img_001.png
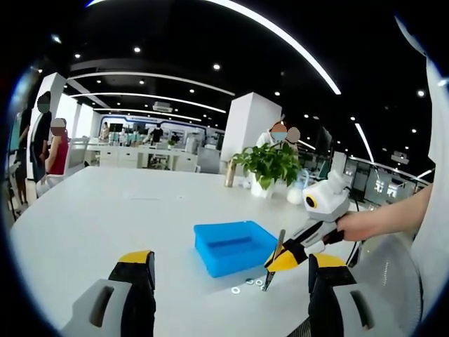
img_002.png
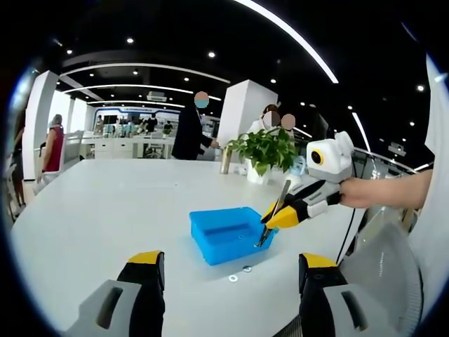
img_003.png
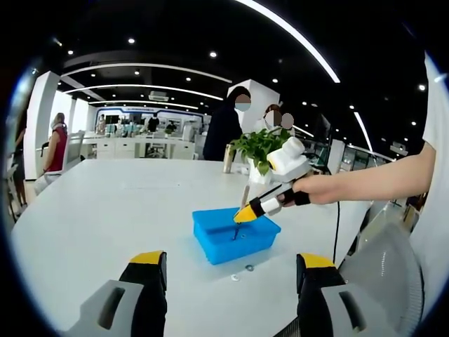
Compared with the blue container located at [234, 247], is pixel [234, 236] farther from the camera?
yes
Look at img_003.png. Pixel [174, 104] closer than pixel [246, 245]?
no
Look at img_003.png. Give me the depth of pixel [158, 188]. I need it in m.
Its depth is about 0.52 m.
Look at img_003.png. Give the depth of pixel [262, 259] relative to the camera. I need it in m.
0.28 m or so.
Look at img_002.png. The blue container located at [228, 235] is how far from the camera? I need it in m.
Close to 0.34 m.
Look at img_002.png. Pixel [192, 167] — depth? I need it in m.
Close to 0.97 m.
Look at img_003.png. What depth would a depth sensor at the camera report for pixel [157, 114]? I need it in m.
About 4.08 m from the camera.
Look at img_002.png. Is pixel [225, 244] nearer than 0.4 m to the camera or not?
yes
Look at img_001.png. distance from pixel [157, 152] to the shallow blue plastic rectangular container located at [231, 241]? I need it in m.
approx 2.73 m
